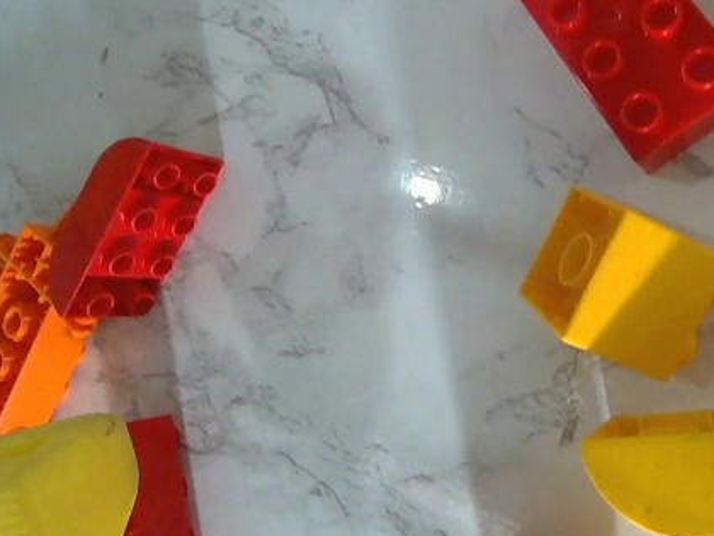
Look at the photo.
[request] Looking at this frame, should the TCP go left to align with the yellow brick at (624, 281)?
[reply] No
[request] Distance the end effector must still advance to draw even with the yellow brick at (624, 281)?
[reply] 5 cm
